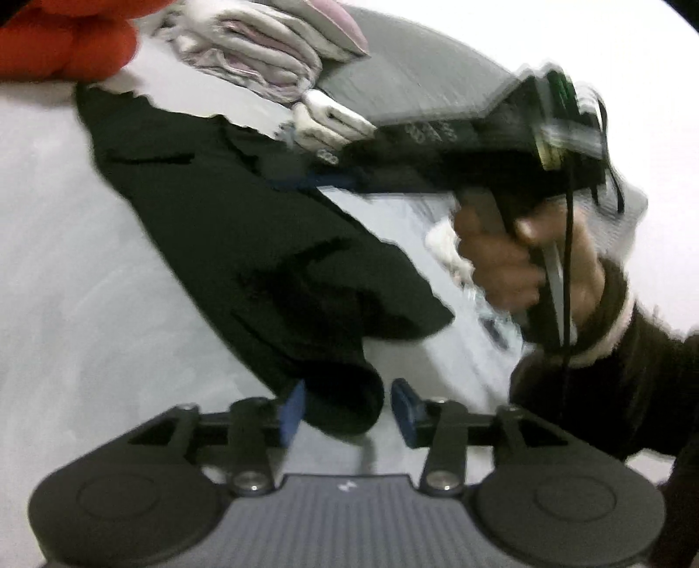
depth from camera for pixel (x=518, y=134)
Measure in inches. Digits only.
4.8
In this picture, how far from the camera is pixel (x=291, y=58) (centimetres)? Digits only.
87.5
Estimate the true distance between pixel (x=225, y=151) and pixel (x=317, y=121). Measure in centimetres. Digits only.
25.6
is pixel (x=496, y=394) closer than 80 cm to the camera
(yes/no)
yes
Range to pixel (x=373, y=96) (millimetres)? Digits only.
1006
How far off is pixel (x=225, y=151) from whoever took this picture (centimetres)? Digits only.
35.0
